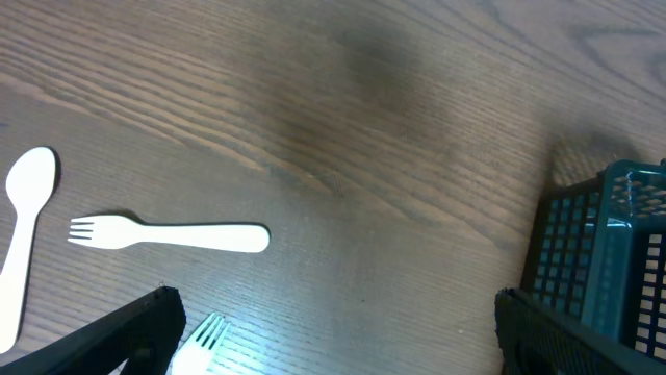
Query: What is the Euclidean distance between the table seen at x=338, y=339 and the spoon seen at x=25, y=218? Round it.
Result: 0.27 m
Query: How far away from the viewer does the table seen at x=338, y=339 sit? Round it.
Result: 0.29 m
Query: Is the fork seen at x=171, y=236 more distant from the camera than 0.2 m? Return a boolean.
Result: true
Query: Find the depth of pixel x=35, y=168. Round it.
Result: 0.28 m
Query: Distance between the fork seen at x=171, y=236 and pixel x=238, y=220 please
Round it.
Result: 0.06 m
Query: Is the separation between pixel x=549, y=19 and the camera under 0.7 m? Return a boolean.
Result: true
